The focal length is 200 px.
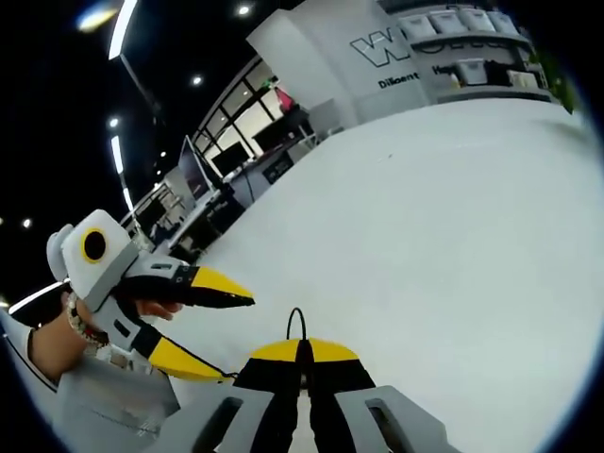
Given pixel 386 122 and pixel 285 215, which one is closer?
pixel 285 215

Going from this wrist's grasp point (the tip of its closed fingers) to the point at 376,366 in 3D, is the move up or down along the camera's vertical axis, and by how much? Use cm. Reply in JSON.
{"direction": "down", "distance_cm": 3.6}

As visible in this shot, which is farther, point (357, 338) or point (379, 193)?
point (379, 193)

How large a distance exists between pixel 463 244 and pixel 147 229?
3592mm

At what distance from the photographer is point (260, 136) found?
2987mm

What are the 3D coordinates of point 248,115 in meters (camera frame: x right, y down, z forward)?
(-1.025, -2.292, 3.069)

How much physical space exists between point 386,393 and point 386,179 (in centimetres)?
34.4

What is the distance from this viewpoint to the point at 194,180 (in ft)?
2.219

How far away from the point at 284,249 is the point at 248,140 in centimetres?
382.2

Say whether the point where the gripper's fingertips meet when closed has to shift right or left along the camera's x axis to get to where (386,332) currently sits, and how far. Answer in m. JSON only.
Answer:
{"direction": "right", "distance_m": 0.064}

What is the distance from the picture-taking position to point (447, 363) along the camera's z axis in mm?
93

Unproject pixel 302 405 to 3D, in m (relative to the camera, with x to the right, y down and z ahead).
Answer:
(-0.002, 0.138, 0.124)

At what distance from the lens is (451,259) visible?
153mm

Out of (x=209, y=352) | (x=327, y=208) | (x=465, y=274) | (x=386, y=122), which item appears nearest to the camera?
(x=465, y=274)

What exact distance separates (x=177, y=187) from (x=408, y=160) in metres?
5.290

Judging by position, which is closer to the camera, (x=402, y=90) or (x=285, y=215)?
(x=285, y=215)

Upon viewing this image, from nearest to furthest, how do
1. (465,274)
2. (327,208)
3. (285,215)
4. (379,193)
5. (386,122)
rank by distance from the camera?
(465,274) < (379,193) < (327,208) < (285,215) < (386,122)

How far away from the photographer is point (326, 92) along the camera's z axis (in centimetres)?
175.9

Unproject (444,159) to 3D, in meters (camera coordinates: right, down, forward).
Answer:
(0.256, -0.147, 0.275)

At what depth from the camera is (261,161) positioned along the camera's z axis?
203.9 cm

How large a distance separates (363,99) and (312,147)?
142.9cm

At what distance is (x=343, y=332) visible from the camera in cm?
16.5

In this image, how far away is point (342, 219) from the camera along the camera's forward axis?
12.15 inches

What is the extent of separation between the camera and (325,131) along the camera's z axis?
2.097 meters

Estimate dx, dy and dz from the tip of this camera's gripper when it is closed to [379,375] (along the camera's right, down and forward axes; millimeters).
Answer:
(53, 40, -8)

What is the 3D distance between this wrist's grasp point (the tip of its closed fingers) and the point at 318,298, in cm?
8.8

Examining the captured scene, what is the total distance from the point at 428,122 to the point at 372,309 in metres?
0.622
